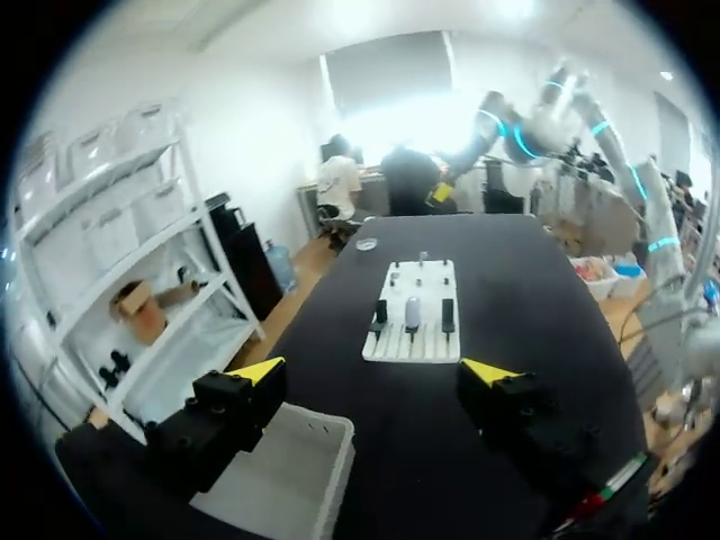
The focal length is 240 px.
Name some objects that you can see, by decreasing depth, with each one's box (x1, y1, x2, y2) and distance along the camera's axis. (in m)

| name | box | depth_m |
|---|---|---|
| blue water jug | [266, 241, 297, 294] | 1.861 |
| black cabinet | [206, 196, 282, 321] | 1.501 |
| white pegboard tray | [362, 260, 460, 363] | 0.508 |
| black plastic peg | [370, 299, 388, 340] | 0.412 |
| white plastic bulb | [405, 297, 421, 328] | 0.376 |
| black plastic peg | [441, 298, 456, 341] | 0.362 |

